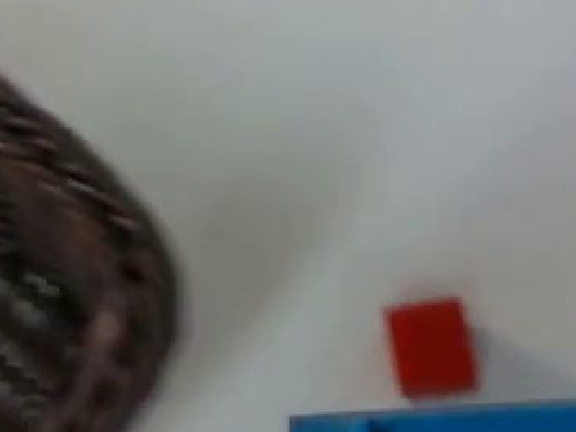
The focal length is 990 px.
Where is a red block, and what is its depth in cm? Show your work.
Position in the image: (429, 335)
Opposite edges: (424, 301), (440, 394)
Size in the image = sqrt((440 - 424)^2 + (394 - 301)^2) = 94 px
Real size: about 3.7 cm
Depth = focal length * real size / size in the image = 990 * 3.7 / 94 = 39.0 cm
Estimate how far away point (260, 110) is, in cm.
44.8
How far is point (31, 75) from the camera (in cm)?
48.2
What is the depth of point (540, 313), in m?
0.393
